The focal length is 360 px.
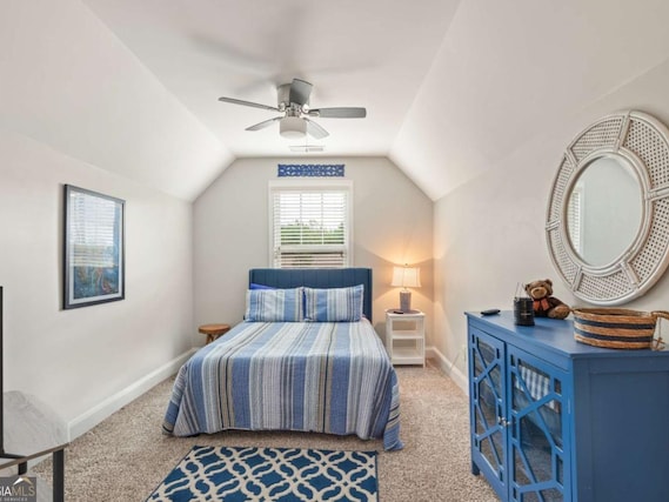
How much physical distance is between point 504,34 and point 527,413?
189 cm

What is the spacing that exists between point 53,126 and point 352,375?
2.62m

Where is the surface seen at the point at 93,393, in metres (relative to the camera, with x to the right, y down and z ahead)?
(-1.94, 1.15, 2.88)

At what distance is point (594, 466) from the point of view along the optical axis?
124 cm

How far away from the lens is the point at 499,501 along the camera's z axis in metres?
1.92

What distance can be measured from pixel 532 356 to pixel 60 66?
2900 millimetres

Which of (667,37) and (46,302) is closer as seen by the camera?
(667,37)

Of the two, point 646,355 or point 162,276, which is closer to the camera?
point 646,355

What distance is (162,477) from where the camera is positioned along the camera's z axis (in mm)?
2161

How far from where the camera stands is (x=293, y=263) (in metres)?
4.81

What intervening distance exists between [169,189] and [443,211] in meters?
3.23

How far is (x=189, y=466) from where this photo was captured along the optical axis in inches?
89.3

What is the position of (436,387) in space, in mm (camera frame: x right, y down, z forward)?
(1039, 1383, 3594)

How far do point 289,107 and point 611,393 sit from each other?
2.60m

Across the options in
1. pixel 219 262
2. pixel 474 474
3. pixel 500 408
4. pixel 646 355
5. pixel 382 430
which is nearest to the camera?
pixel 646 355

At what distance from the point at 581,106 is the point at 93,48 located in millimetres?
2797

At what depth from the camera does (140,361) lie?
11.7 ft

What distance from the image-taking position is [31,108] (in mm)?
2139

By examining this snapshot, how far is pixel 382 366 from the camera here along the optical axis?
2577 millimetres

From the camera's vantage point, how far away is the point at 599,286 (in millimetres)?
1696

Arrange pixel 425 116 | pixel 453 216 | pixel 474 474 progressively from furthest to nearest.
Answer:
pixel 453 216 → pixel 425 116 → pixel 474 474

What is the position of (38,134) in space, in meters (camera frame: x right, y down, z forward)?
(-1.91, -0.75, 2.31)

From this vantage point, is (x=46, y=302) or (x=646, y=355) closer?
(x=646, y=355)
